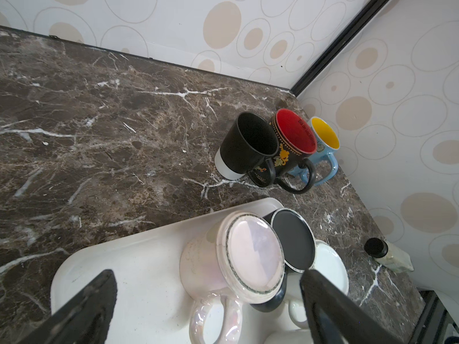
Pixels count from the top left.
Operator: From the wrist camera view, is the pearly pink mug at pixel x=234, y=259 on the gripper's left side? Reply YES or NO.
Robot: NO
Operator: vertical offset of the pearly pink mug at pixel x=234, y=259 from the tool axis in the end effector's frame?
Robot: down: 61 mm
